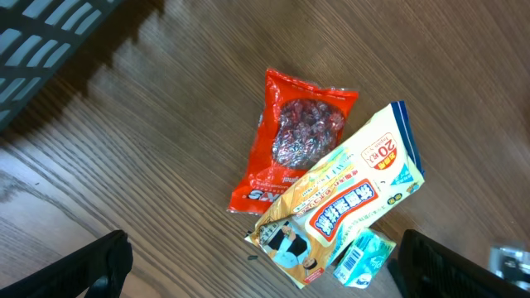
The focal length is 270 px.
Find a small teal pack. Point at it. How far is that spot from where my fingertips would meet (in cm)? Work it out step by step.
Where the fingertips would meet: at (263, 244), depth: about 9.5 cm
Small teal pack: at (370, 248), depth: about 30.8 cm
Forward = object depth - fingertip depth = 30.8 - 9.5 = 21.3 cm
Right of the fingertips: about 12.1 cm
Down from the fingertips: about 8.0 cm
Straight-line distance = sqrt(forward^2 + right^2 + down^2) = sqrt(21.3^2 + 12.1^2 + 8.0^2) = 25.8 cm
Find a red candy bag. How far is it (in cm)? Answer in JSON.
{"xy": [304, 116], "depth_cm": 27.7}
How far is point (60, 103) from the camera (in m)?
0.264
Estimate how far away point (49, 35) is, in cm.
18.0
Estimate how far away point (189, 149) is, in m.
0.295
